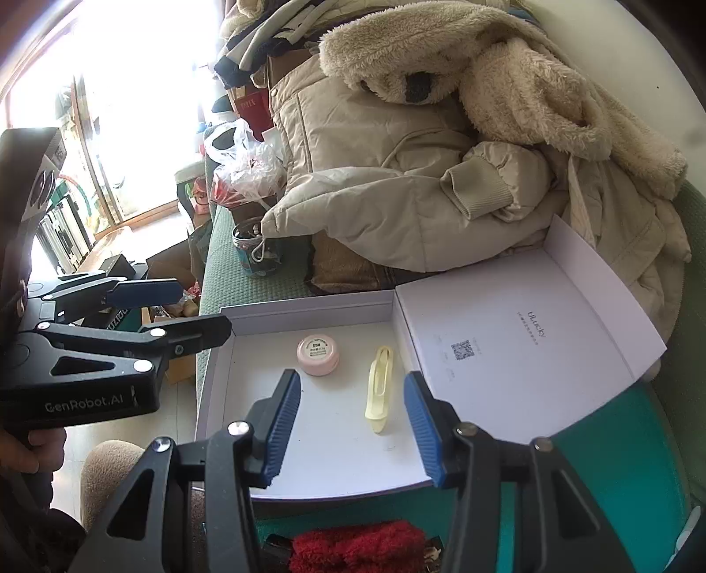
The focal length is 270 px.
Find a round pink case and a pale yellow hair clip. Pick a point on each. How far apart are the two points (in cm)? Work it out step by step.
Round pink case: at (318, 354), depth ≈ 30.5 cm
Pale yellow hair clip: at (381, 388), depth ≈ 26.2 cm
Gap in the image plane ≈ 7.3 cm
Depth gap = 30.5 − 26.2 = 4.3 cm
Distance = √(gap in the image plane² + depth gap²) = √(7.3² + 4.3²) = 8.5 cm
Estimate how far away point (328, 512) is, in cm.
20.1
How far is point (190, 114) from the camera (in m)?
1.248
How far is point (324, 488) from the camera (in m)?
0.219
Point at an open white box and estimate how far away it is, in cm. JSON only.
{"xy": [221, 379], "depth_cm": 28.4}
